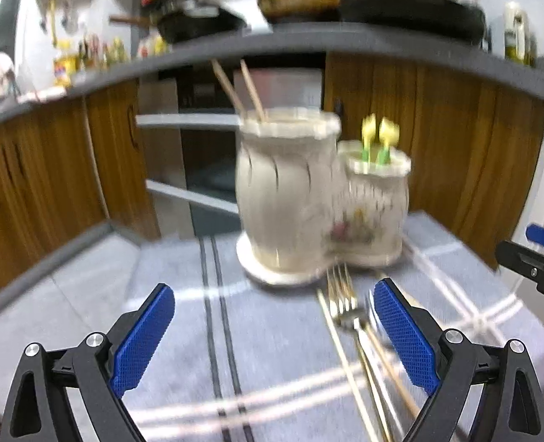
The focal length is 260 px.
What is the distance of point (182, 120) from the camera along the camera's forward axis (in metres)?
0.561

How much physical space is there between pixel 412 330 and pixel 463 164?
0.423 metres

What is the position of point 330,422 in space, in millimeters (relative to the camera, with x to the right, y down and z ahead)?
(39, 136, 132)

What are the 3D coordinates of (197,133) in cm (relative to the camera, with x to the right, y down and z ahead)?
(-19.1, -22.1, 61.1)

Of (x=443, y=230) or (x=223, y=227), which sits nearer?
(x=443, y=230)

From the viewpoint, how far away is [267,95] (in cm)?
48.1

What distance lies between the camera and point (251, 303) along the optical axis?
230 mm

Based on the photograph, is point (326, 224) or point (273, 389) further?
point (326, 224)

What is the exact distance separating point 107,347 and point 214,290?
0.596 feet

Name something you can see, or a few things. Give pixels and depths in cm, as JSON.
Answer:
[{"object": "double utensil holder", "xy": [317, 192], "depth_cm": 19.1}, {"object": "grey-blue woven cloth", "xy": [174, 268], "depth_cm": 26.7}, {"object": "gold-toned metal fork", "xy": [344, 299], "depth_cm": 23.2}]

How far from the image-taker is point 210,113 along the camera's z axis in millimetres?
564

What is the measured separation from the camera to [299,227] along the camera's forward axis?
0.201 meters

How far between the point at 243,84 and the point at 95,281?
0.963 meters

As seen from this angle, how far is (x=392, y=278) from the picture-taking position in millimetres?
254

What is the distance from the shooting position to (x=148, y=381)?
0.151 meters

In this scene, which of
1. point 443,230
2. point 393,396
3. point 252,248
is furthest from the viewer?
point 443,230

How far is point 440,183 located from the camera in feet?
1.289

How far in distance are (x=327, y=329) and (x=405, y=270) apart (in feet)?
0.411
